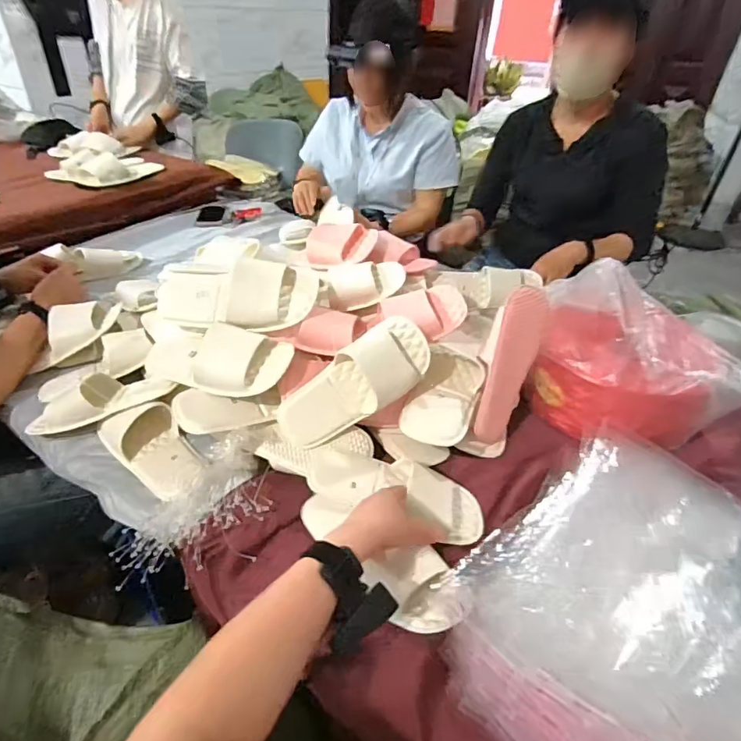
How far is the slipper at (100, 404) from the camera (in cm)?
72.4
